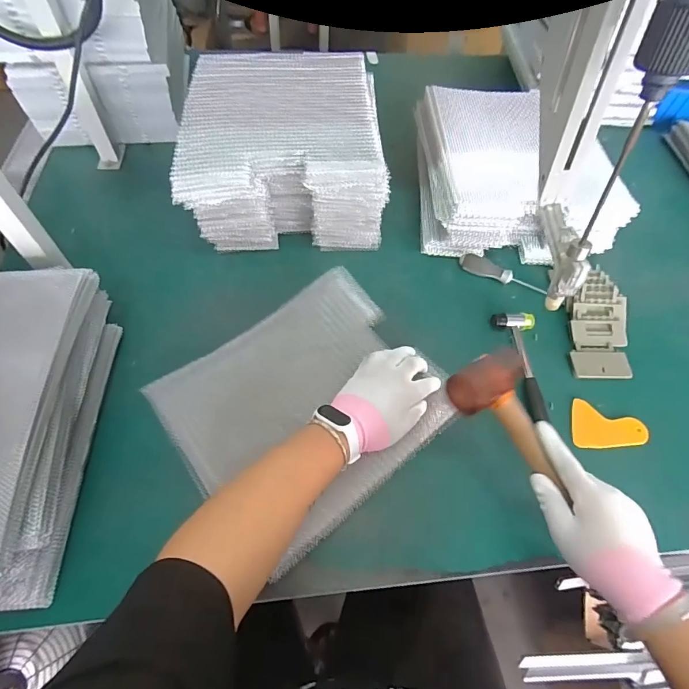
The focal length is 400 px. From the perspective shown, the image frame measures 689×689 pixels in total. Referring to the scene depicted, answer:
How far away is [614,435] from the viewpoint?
0.546 m

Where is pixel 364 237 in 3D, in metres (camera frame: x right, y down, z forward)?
(0.033, -0.175, 0.661)

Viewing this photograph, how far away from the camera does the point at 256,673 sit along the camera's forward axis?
679 millimetres

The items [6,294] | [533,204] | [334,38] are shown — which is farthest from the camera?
[334,38]

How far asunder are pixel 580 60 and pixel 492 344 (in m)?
0.443

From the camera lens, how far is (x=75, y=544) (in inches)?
17.57

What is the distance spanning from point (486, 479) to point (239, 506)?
1.054 feet

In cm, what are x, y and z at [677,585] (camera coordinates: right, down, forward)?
(29.3, 21.2, 35.5)

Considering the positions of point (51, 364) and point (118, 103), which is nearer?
point (51, 364)

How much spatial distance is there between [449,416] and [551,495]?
0.542ft

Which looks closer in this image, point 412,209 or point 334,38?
point 412,209

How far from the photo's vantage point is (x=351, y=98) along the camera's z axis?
1.974 ft

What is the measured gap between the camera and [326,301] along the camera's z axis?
0.585 metres

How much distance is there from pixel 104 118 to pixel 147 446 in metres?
0.639

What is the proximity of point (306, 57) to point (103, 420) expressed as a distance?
2.106 ft

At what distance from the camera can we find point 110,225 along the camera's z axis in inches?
32.95

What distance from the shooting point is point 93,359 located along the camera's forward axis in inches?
19.93

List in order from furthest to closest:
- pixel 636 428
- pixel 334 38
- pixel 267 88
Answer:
pixel 334 38 → pixel 267 88 → pixel 636 428

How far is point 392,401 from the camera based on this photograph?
489mm

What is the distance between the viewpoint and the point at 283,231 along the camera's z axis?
684 mm

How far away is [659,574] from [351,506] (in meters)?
0.294

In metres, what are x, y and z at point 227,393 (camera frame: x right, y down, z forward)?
(-0.150, 0.062, 0.518)

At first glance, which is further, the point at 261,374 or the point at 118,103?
the point at 118,103
